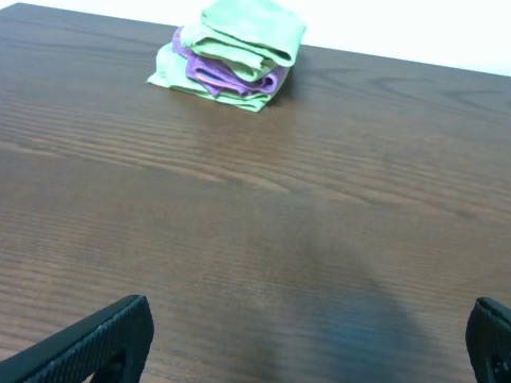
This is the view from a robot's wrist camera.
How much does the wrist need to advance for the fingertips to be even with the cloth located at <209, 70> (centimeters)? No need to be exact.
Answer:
About 33 cm
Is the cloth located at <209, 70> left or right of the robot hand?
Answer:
Left
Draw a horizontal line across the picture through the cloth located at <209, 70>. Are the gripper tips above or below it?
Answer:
Below
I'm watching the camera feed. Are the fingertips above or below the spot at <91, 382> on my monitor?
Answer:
Above
